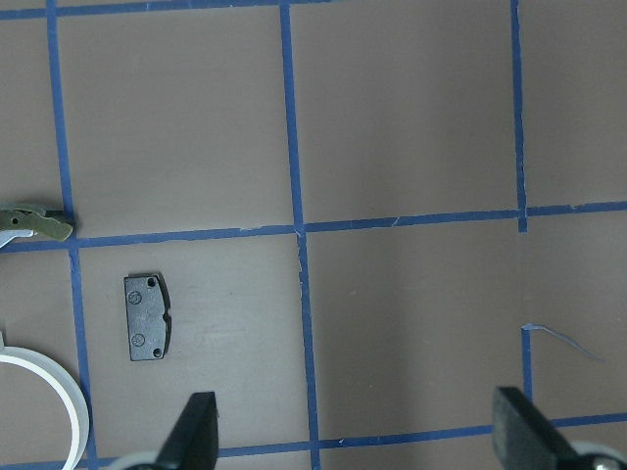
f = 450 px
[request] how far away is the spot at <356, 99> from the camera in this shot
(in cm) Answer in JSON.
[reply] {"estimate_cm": 48.2}
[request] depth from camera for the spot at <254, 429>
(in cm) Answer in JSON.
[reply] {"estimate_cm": 49.6}
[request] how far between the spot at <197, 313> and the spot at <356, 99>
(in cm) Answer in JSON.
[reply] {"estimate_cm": 28.5}
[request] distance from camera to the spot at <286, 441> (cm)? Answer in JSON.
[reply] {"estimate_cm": 49.8}
